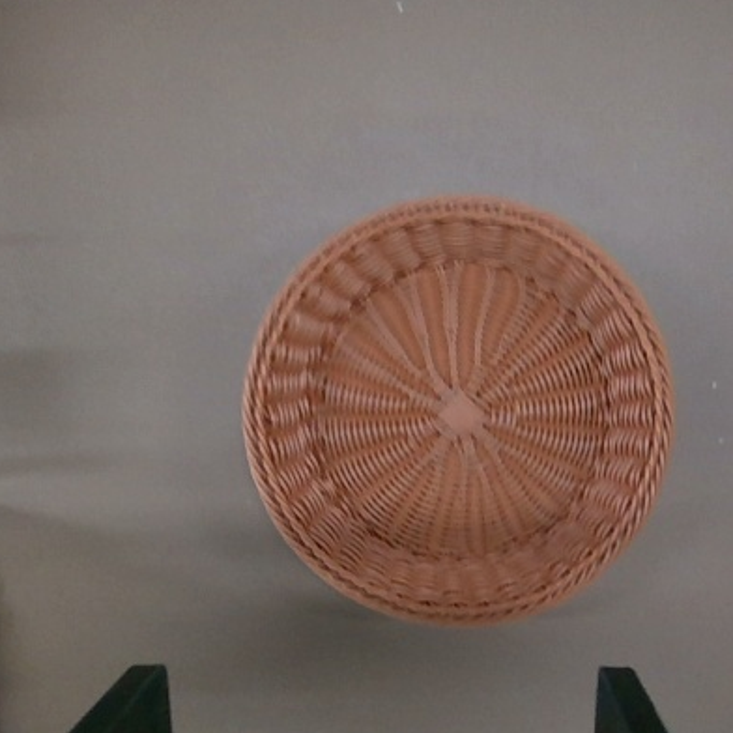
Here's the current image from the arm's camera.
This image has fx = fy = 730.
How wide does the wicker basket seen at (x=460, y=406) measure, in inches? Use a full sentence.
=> The wicker basket seen at (x=460, y=406) measures 11.5 inches across.
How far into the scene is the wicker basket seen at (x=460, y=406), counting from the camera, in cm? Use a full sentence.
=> The wicker basket seen at (x=460, y=406) appears at a camera distance of 53.9 centimeters.
